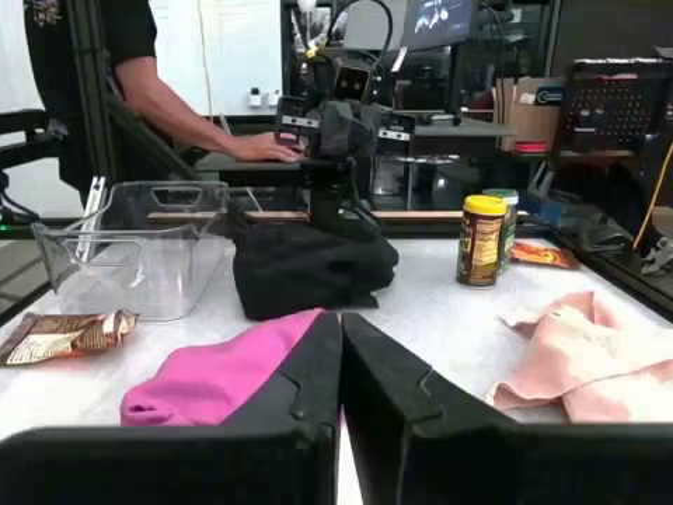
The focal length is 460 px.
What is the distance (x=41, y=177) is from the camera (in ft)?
8.428

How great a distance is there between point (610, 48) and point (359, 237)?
2108mm

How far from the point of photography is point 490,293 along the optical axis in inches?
22.57

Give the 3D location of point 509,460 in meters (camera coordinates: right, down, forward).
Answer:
(0.014, 0.016, 0.037)

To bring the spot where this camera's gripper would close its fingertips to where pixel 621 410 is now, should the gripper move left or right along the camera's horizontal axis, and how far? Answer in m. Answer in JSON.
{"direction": "right", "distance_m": 0.193}

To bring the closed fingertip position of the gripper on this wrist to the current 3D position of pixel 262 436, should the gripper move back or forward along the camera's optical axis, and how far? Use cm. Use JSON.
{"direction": "back", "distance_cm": 7.5}

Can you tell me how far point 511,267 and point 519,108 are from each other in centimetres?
164.7

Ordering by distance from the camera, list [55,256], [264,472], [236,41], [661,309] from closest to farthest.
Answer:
1. [264,472]
2. [55,256]
3. [661,309]
4. [236,41]

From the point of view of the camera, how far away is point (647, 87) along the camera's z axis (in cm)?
168.3

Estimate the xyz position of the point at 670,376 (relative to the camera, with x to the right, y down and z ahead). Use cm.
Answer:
(24.6, 9.2, 35.6)

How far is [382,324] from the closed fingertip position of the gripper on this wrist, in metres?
0.391

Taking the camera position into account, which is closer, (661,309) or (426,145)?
(661,309)

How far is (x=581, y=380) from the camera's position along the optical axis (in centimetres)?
34.9

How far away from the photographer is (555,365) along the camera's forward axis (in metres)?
0.365

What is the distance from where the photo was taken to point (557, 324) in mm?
389

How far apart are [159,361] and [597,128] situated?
1.888 m

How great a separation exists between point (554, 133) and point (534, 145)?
0.418ft

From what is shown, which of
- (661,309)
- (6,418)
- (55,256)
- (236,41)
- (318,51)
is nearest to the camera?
(6,418)

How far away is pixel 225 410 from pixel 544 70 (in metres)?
2.316

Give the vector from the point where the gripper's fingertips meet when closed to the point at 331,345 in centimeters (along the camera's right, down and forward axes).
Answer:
(-0.2, -0.2, -2.5)

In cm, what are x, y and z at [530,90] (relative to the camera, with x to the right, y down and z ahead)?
(83.3, -70.0, 203.8)

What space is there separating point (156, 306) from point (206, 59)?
2.570 m

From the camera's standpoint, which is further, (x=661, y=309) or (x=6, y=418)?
(x=661, y=309)

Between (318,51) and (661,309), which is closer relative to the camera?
(661,309)

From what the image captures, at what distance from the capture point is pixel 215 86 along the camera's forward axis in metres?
2.728

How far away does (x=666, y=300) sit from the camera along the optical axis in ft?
1.786

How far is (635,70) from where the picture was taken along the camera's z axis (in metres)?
1.671
